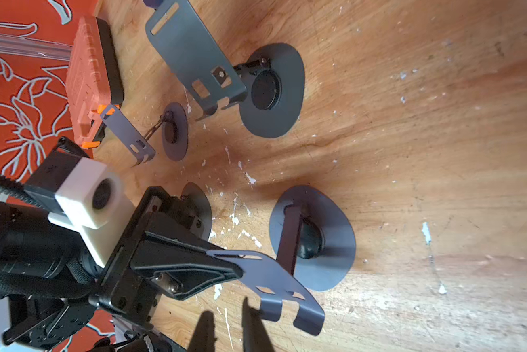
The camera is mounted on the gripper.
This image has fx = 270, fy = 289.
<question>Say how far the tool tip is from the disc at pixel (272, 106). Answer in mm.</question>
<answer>202</answer>
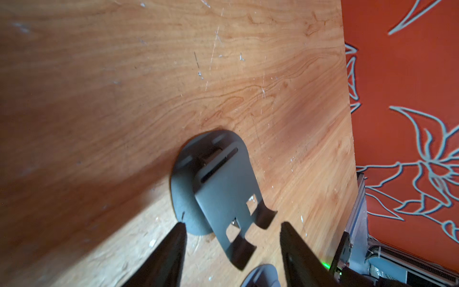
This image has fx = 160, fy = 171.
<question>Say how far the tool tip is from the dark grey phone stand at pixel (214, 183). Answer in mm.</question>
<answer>34</answer>
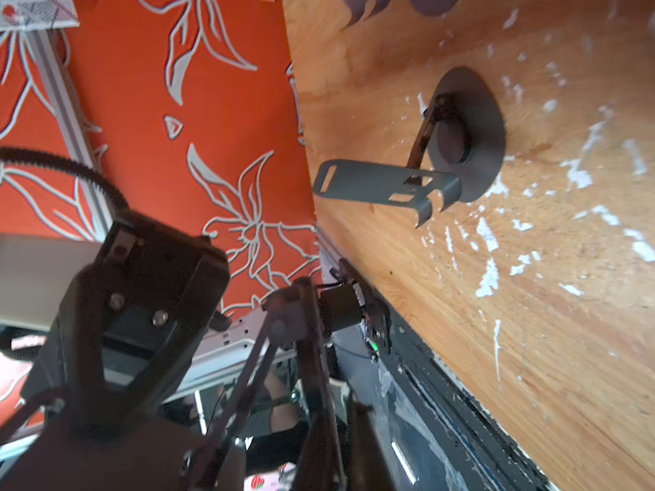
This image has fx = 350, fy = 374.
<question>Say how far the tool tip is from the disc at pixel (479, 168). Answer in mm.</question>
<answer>188</answer>
